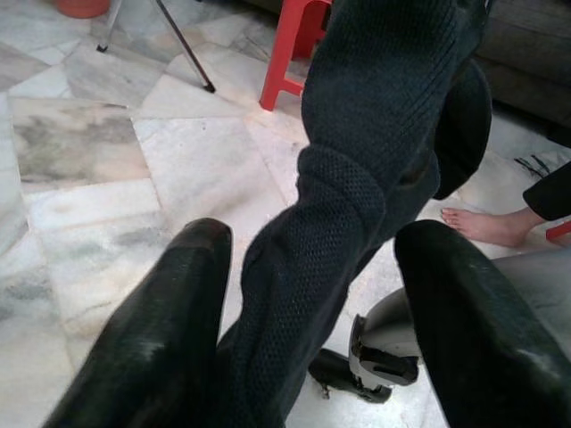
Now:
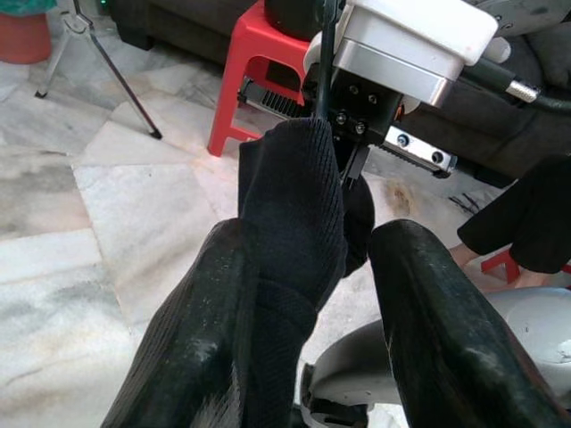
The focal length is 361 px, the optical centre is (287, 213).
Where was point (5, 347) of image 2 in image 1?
[80, 281]
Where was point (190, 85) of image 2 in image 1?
[243, 37]
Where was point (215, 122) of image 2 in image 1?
[268, 75]
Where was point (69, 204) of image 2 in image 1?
[130, 155]
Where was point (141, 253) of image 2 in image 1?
[196, 204]
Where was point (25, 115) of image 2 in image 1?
[89, 69]
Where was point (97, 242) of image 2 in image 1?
[156, 191]
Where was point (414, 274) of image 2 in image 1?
on the gripper
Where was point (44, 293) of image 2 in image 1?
[110, 237]
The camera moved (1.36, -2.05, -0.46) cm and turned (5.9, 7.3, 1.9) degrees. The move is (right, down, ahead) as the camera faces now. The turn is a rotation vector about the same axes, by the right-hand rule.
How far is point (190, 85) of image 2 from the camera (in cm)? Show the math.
Same point in image 1: (243, 37)
Lens distortion: small
With the camera's turn undone = (243, 37) rotated by (-5.9, -7.3, -1.9) degrees = (193, 80)
Disparity in y = 80 - 85 = -5 px, too small to triangulate
Depth ~ 141.6 cm
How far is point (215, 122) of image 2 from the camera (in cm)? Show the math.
Same point in image 1: (268, 75)
Lens distortion: small
With the camera's turn undone = (268, 75) rotated by (-5.9, -7.3, -1.9) degrees = (219, 116)
Disparity in y = 116 - 122 = -6 px, too small to triangulate
Depth ~ 115.1 cm
